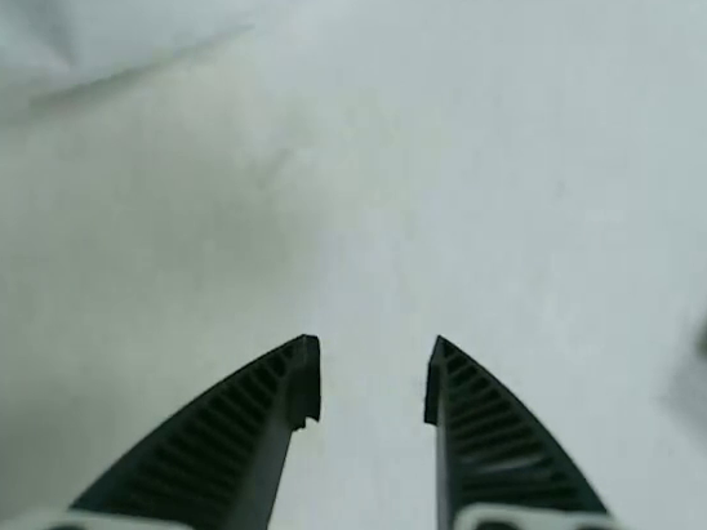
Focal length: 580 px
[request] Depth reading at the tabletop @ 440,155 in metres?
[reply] 0.21 m
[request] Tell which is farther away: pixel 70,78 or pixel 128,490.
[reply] Pixel 70,78
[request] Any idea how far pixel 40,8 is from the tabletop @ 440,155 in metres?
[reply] 0.14 m
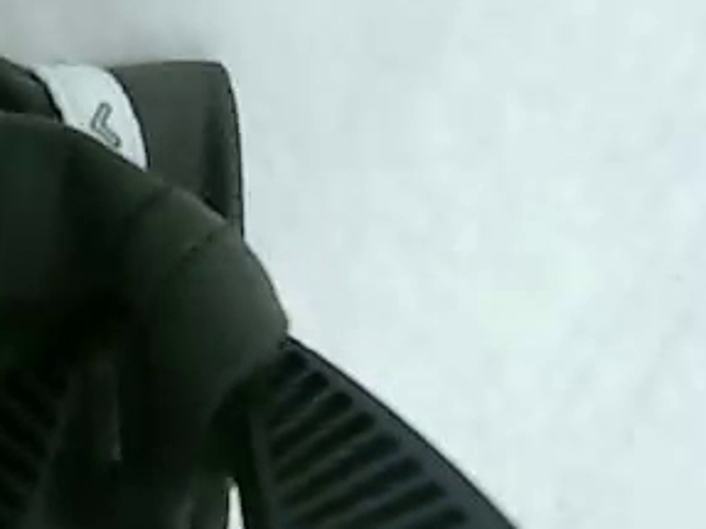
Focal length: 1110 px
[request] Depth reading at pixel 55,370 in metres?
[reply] 0.11 m
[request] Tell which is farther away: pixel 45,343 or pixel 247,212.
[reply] Pixel 247,212
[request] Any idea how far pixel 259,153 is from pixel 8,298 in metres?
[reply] 0.04 m
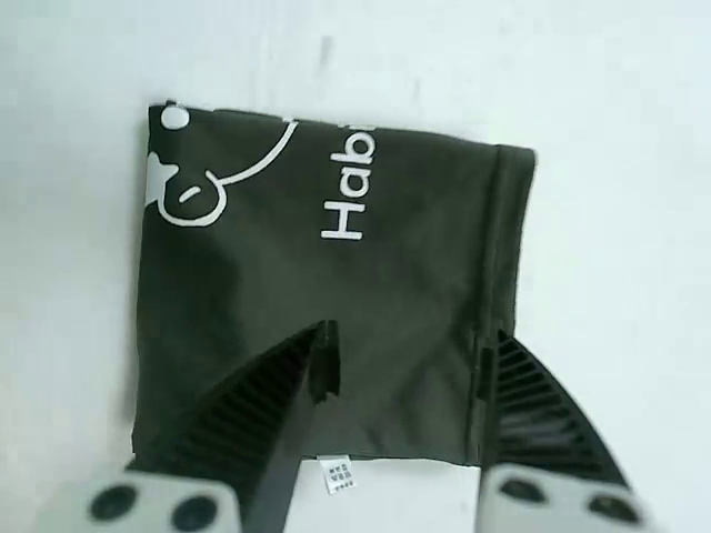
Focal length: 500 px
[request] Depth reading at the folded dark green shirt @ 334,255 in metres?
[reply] 0.23 m
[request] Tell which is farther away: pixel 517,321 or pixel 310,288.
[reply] Pixel 517,321
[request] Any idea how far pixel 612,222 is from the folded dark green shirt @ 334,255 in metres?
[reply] 0.16 m
